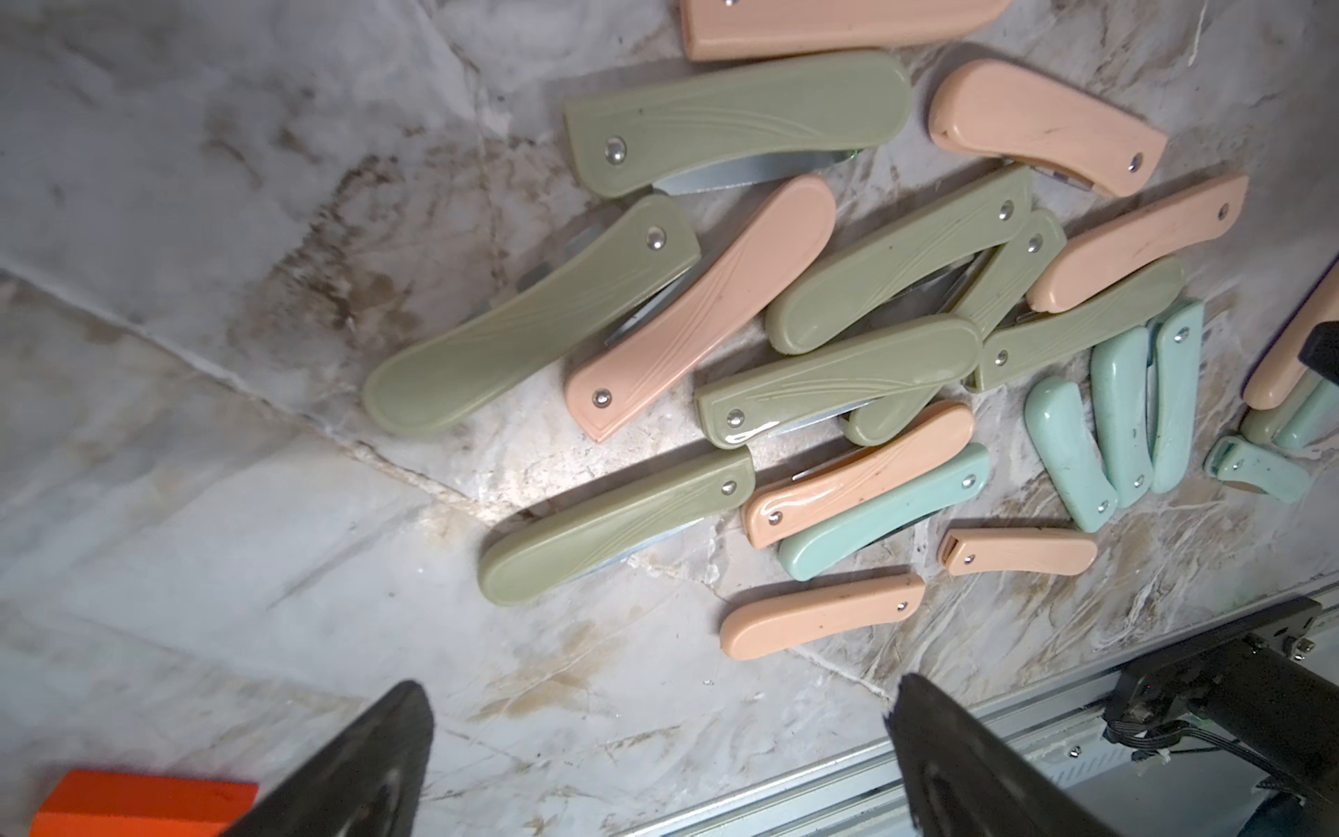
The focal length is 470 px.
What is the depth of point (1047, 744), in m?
0.325
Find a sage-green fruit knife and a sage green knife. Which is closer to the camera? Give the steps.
Sage-green fruit knife: at (755, 123), depth ≈ 12.4 cm
Sage green knife: at (853, 280), depth ≈ 14.7 cm
Comparison: 12.4 < 14.7
Closer: sage-green fruit knife
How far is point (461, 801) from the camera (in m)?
0.191
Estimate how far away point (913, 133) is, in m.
0.147
